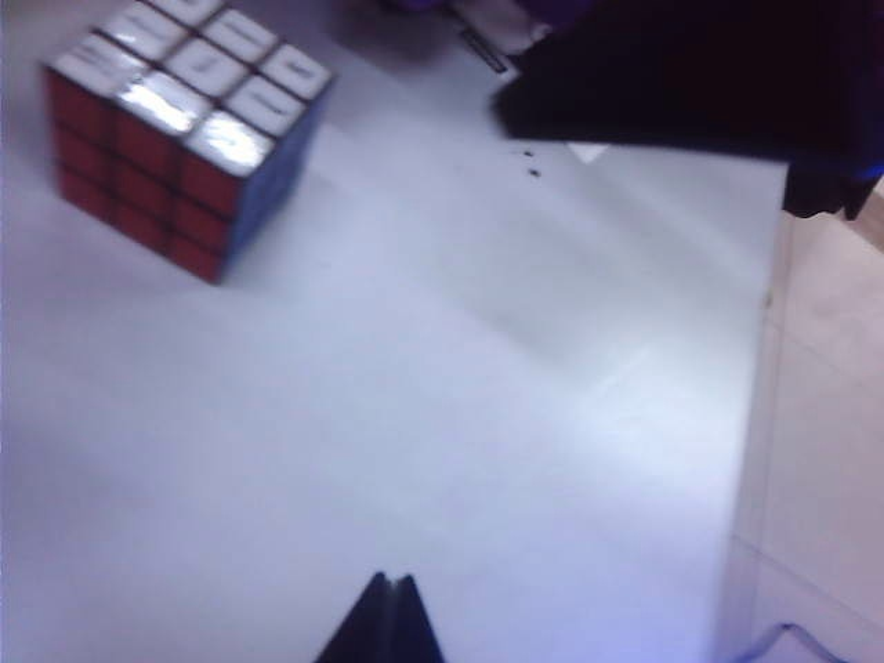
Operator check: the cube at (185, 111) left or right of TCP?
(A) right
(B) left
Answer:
(B) left
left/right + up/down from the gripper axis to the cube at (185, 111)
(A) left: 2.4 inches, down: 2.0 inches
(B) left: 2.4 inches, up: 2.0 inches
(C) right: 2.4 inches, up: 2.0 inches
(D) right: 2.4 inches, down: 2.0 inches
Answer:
(B) left: 2.4 inches, up: 2.0 inches
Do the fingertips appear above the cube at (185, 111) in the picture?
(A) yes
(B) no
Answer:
(B) no
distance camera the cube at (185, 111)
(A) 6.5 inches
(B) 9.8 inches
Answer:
(A) 6.5 inches
